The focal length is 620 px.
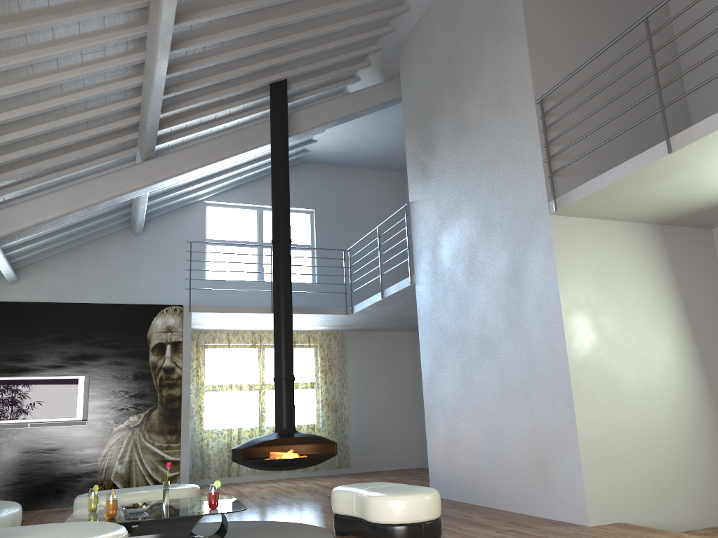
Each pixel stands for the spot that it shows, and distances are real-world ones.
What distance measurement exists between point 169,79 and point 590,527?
575 centimetres

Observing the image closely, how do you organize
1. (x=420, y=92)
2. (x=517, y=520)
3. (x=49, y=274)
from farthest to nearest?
(x=49, y=274)
(x=420, y=92)
(x=517, y=520)

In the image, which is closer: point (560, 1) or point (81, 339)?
point (560, 1)

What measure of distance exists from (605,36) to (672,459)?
3.99 m

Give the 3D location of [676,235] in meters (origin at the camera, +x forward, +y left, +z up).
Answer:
(5.81, -2.96, 0.31)

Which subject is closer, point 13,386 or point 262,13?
point 262,13

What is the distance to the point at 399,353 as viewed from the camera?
1174 cm

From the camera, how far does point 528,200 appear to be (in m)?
5.61

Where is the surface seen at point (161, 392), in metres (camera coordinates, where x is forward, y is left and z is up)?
(8.50, 2.69, -1.69)

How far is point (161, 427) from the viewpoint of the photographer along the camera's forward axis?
8.39m

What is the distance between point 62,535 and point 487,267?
14.3 feet

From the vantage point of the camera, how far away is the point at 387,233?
40.3ft

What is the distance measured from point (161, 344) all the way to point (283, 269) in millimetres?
2538

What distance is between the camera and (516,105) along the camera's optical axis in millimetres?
5847

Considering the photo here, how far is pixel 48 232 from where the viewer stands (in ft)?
29.8

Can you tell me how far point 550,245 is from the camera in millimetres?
5294

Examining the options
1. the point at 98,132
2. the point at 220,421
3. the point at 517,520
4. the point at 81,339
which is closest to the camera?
the point at 517,520

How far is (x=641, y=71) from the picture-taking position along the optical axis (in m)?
6.20

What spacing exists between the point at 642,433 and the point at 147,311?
21.1 feet

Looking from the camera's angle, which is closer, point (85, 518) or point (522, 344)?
point (85, 518)

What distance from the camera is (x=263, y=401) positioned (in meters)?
15.8

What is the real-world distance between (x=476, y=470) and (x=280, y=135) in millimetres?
4490

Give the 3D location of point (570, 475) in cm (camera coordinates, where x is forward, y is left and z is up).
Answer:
(494, -168, -164)
